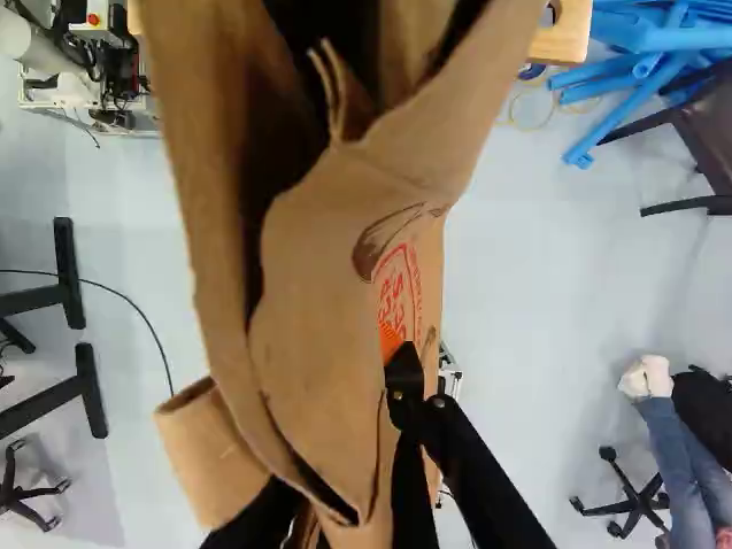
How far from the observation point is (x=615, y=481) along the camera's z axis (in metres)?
1.508

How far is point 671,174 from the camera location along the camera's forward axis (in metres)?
1.262

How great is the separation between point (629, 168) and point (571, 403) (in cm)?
125.4

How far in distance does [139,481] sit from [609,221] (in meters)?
3.028

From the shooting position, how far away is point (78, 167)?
4.486 ft

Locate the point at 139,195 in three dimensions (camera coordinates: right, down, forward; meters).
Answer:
(-1.102, -0.381, 1.374)

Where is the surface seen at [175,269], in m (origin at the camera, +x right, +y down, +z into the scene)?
(-0.969, -0.024, 1.422)

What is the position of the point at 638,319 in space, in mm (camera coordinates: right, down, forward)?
(1435, 239, 1368)

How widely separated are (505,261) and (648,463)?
1.561 m

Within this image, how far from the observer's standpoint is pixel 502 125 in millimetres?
1233

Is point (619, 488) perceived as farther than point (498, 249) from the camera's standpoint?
Yes

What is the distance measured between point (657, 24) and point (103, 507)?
12.672 ft

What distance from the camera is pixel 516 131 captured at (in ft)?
4.169

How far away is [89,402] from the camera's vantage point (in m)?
1.523

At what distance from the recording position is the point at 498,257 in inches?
53.48

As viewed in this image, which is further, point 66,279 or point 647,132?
point 66,279

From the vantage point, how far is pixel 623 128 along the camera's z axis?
3.623 feet

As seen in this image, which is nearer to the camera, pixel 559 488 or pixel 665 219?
pixel 665 219

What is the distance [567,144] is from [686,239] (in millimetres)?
805

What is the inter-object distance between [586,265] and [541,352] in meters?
0.497

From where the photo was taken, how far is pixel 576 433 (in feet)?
4.849
